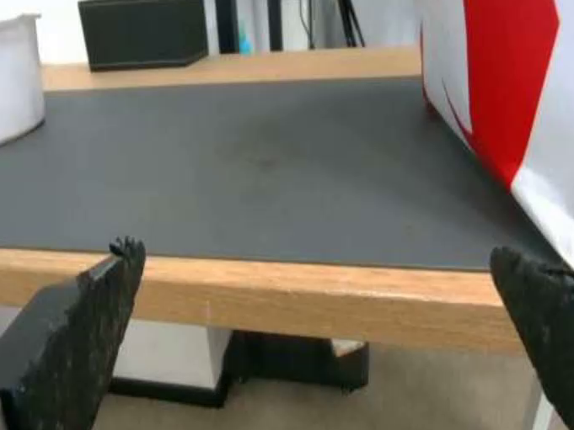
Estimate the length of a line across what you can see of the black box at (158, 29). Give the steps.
True size ~ 22.5 cm
Edge pixels: (85, 37), (205, 25)
Apparent size = sqrt((205 - 85)**2 + (37 - 25)**2) = 121 px
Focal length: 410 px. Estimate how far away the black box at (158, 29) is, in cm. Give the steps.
Depth = focal length * true size / apparent size = 410 * 22.5 / 121 = 76.2 cm
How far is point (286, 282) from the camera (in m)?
0.22
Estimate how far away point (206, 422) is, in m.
1.25
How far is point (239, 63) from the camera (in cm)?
74.1
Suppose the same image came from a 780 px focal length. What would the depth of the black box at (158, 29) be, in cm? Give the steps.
Depth = focal length * true size / apparent size = 780 * 22.5 / 121 = 145.0 cm
